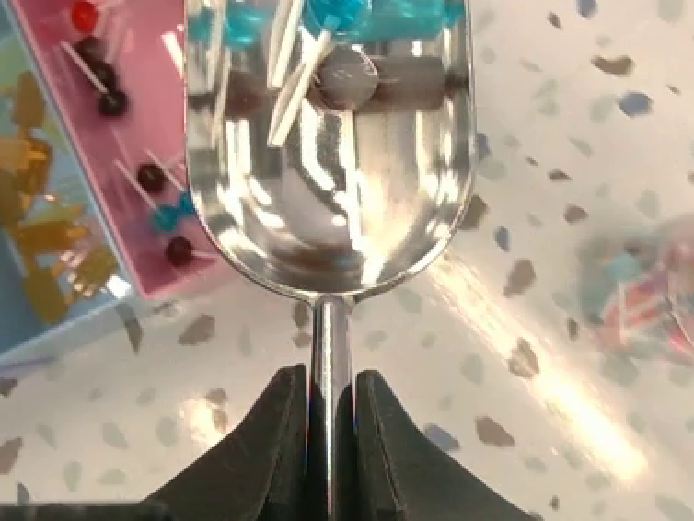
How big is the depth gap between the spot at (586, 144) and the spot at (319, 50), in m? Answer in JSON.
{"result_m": 0.225}
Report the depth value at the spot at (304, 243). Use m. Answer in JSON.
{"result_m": 0.139}
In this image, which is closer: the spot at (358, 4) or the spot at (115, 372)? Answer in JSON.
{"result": "spot at (358, 4)"}
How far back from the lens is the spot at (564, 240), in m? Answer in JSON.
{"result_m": 0.360}
